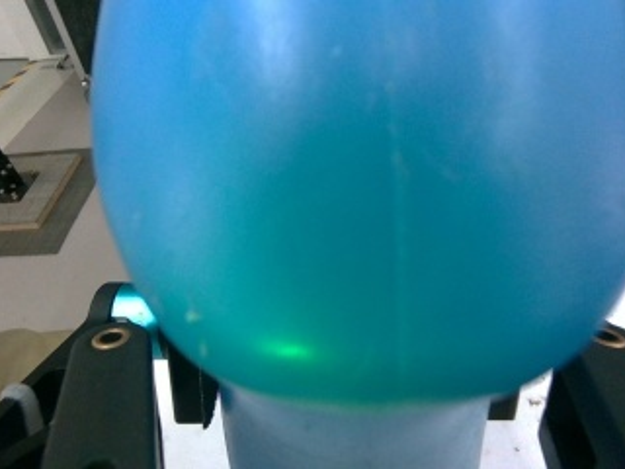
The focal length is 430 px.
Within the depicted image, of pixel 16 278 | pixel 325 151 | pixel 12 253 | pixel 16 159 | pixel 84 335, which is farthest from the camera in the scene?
pixel 16 159

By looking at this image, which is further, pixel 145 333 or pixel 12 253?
pixel 12 253

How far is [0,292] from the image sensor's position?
1218 mm

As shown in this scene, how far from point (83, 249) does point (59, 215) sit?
24.1cm

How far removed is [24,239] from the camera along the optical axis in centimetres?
138.8

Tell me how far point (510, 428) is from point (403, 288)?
0.223 m

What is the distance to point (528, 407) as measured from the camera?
0.237m

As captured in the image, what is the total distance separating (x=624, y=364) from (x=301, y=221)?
0.202 ft

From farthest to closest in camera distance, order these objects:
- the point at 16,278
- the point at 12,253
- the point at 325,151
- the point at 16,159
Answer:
the point at 16,159, the point at 12,253, the point at 16,278, the point at 325,151

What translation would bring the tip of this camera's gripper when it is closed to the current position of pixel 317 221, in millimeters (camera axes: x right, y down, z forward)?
(-1, -8, -65)

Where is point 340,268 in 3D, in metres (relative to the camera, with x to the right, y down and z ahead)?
(0.003, 0.004, 0.049)

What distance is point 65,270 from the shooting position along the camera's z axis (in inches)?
50.09

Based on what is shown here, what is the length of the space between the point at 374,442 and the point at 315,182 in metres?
0.043

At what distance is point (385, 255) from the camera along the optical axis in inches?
1.92

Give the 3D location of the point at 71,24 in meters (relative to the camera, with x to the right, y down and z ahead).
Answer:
(-1.228, -1.070, 2.068)

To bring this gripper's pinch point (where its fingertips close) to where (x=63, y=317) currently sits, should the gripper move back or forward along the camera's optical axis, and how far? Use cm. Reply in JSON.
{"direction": "forward", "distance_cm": 102.4}

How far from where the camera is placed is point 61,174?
1.646m

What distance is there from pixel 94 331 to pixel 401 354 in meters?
0.055

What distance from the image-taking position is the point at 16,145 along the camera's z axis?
185.1 centimetres

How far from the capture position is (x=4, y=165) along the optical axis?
5.049ft

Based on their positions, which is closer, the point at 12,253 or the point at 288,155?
the point at 288,155

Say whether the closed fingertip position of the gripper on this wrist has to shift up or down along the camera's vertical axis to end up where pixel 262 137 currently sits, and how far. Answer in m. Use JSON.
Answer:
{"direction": "up", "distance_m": 0.017}

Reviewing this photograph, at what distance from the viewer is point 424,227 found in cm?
4.8

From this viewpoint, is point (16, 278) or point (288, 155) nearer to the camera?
point (288, 155)

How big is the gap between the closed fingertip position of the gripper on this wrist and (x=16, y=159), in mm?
2118

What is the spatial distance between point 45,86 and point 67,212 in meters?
1.319

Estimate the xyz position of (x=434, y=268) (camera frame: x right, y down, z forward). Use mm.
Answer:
(14, 4, 50)
